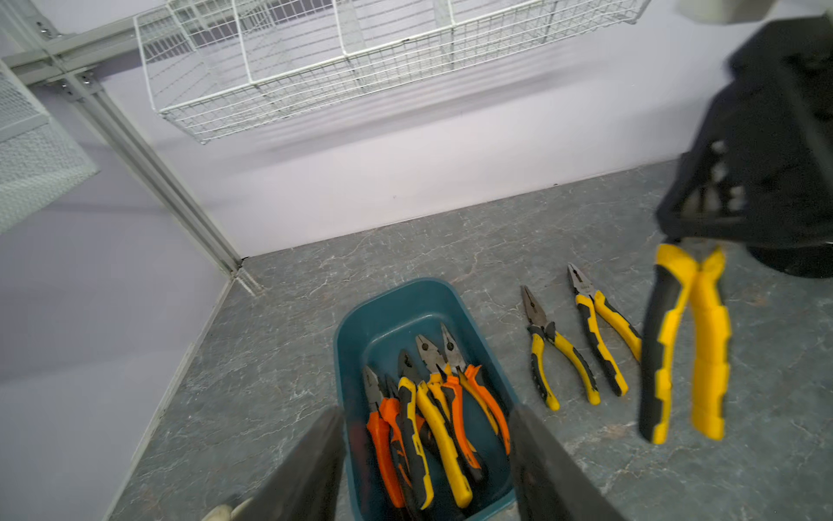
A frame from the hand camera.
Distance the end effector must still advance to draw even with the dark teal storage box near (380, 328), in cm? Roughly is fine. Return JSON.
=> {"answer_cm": 27}
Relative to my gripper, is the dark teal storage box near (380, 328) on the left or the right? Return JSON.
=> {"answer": "left"}
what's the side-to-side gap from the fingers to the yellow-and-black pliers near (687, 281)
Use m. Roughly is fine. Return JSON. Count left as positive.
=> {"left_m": -0.16}
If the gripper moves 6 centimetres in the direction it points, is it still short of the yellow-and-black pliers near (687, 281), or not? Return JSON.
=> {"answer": true}
